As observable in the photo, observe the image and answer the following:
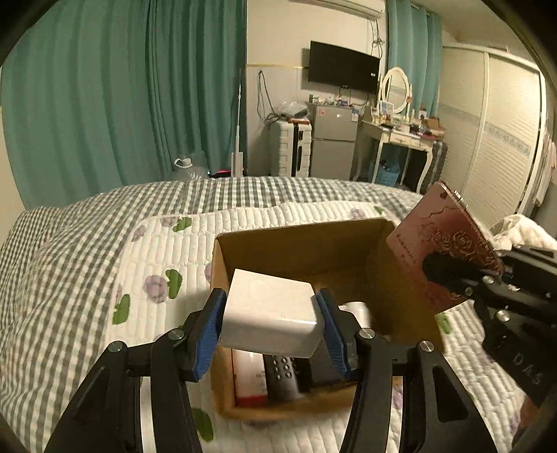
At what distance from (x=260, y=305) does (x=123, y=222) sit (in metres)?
0.371

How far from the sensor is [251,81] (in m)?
1.526

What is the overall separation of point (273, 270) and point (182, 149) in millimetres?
1996

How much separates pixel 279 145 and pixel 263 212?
134.1 cm

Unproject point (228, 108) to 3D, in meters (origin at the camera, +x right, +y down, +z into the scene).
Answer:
(-0.387, -1.207, 1.696)

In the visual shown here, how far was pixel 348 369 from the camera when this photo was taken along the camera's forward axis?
61 millimetres

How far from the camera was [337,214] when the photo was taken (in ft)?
1.344

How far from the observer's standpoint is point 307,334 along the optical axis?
0.088 m

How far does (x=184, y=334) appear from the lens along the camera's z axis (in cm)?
7.1

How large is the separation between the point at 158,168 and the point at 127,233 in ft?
6.141

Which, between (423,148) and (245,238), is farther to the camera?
(423,148)

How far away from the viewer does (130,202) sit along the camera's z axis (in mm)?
391

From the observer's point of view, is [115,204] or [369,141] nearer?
[115,204]

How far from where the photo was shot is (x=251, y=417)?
0.374ft

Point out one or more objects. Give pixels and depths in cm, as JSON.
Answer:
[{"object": "case", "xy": [442, 251], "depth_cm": 9.8}, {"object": "open cardboard box", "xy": [306, 240], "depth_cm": 25.3}, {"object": "white charger block", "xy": [272, 314], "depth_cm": 8.9}]

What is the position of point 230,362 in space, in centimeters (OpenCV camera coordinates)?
(-4.2, 13.3, 20.1)

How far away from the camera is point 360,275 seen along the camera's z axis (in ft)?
1.010

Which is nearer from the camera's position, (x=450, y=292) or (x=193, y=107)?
(x=450, y=292)
